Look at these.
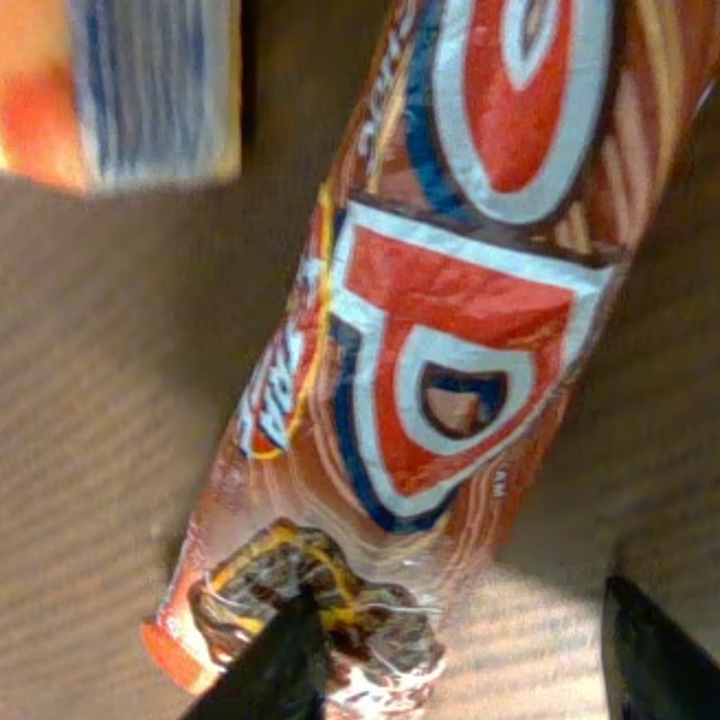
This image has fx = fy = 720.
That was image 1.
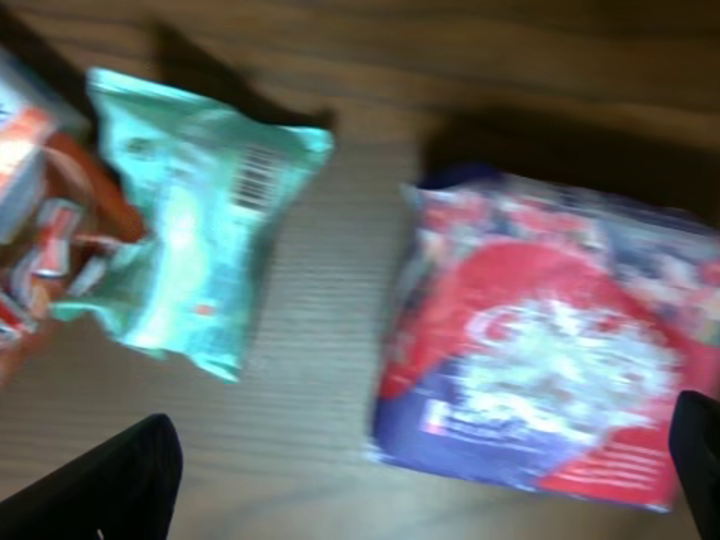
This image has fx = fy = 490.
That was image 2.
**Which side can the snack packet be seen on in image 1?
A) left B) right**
B) right

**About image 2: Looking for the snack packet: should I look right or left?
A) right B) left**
B) left

